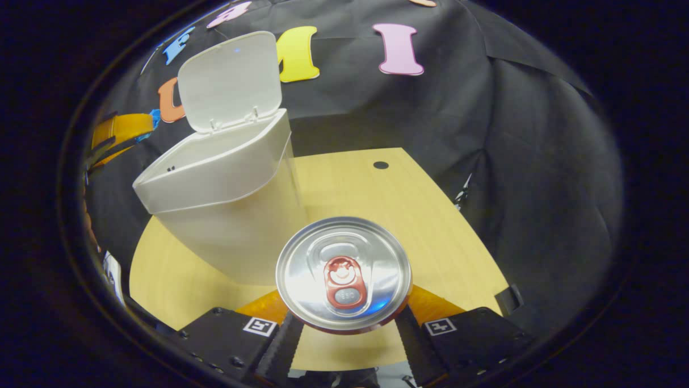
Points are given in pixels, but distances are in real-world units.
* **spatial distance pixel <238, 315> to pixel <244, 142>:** 11.8 inches
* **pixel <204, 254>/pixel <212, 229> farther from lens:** pixel <204, 254>
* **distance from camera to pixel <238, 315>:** 2.3 inches
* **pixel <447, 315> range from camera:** 2.4 inches
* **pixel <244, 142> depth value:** 10.7 inches
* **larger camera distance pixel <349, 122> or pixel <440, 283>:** pixel <349, 122>
